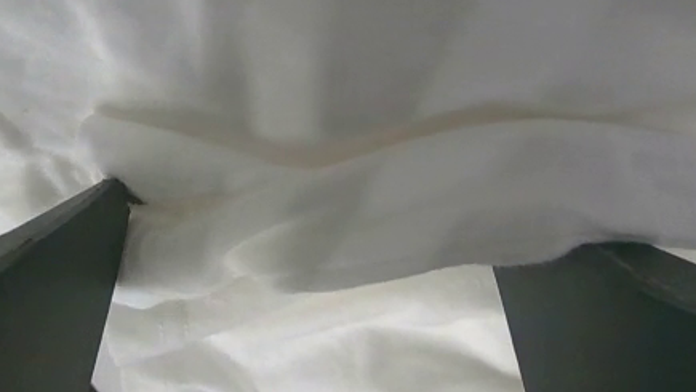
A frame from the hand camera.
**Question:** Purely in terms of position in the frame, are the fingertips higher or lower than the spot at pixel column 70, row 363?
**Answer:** higher

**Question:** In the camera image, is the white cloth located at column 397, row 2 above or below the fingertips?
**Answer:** above

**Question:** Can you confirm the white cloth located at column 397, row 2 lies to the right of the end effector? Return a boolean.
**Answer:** true

